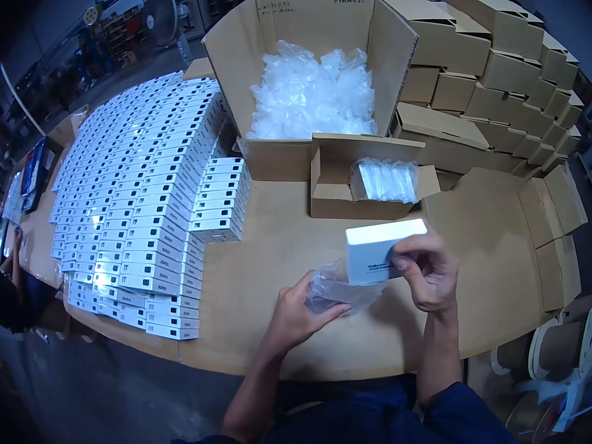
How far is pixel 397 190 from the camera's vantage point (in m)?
0.42

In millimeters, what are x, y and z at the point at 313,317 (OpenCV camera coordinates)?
(24, 140, 311)

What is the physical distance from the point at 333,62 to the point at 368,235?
456mm

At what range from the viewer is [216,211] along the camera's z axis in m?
0.44

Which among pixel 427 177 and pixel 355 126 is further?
pixel 355 126

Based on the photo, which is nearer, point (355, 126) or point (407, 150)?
point (407, 150)

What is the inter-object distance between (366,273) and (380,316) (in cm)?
23.0

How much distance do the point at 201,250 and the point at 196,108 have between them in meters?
0.33

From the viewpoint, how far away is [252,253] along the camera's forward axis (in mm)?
490

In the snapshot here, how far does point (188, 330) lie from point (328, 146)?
0.48m

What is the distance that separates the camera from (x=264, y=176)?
21.57 inches

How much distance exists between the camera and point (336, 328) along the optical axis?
42.2 cm

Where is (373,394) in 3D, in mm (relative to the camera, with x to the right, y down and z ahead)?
(158, 372, 364)

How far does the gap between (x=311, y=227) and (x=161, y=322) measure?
381 mm

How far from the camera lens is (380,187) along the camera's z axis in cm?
42.7

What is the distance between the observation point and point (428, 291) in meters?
0.22

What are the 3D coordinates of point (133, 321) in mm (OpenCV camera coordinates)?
(-339, 201, 348)

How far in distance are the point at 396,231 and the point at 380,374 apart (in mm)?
350

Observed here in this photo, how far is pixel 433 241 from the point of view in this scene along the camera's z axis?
194mm

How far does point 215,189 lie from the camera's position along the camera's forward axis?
462 millimetres
